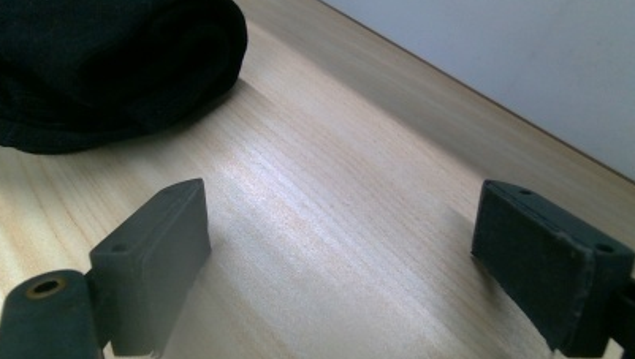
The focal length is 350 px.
The distance from the camera to the black cloth seen at (95, 60) comes out to 3.4 inches.
Weighing pixel (366, 147) against pixel (512, 225) for camera distance, the nearer is pixel (512, 225).
Pixel (73, 225) lies at roughly 4.1 inches from the camera.
The distance separating the black cloth seen at (95, 60) and pixel (73, 225) is roughly 2.1 inches.
The camera sees pixel (132, 120) at a depth of 4.1 inches.
Pixel (138, 29) and pixel (512, 225) sit about 4.1 inches from each other.
Checking pixel (379, 301) against pixel (379, 127), the one with less depth is pixel (379, 301).
